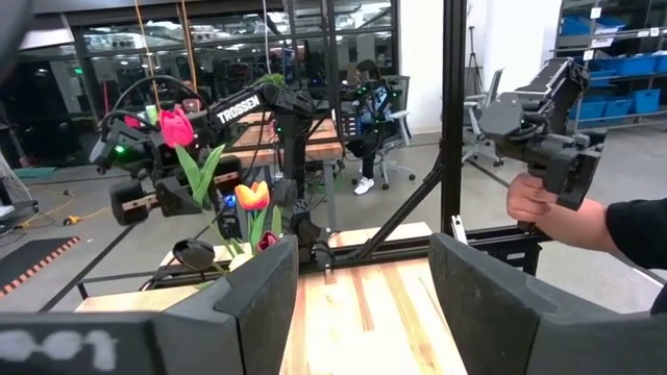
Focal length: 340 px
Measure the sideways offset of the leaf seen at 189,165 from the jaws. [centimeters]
22.0 cm left
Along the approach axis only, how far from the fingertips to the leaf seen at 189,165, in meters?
0.365 m
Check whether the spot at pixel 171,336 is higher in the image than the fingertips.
no
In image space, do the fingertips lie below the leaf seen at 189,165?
yes
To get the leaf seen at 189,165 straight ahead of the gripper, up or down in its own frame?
down
